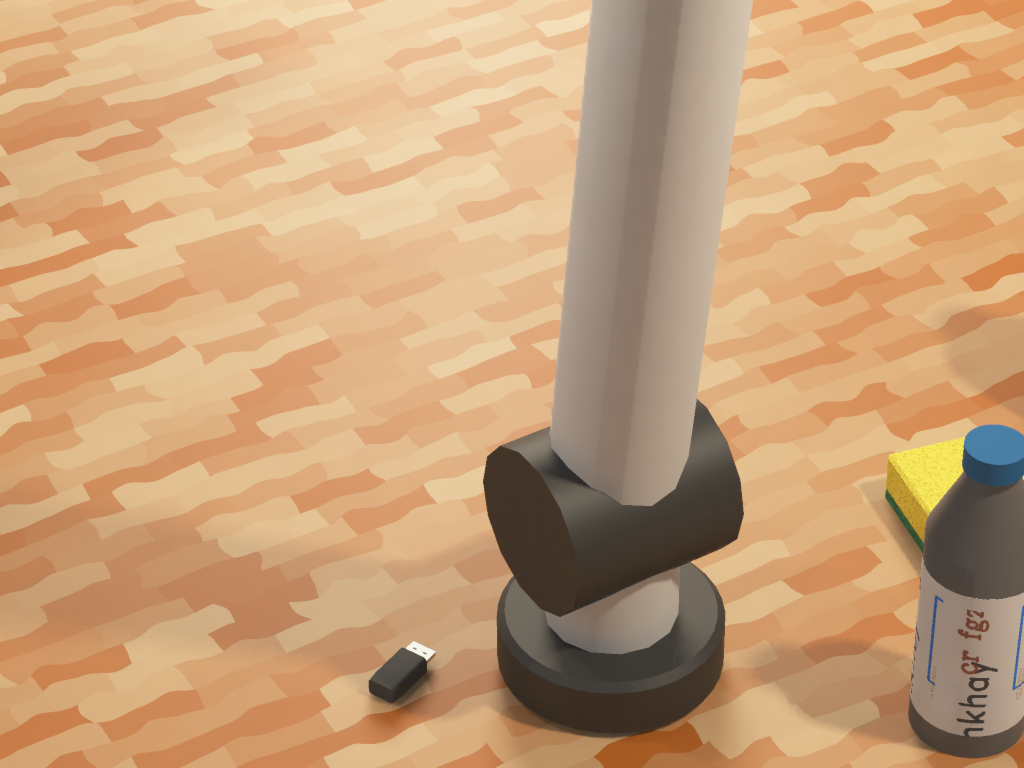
Relative to the camera, the surface at 528,425 sits at a depth of 1.78m.
The plug at 400,672 is at a depth of 1.61m.
As the crow flies, the bottle at 973,605 to the plug at 400,672 is 0.30m.
From the lens, the bottle at 973,605 is about 1.51m away.
A string stretched from the surface at 689,665 to the surface at 36,530 would measure 0.37m.
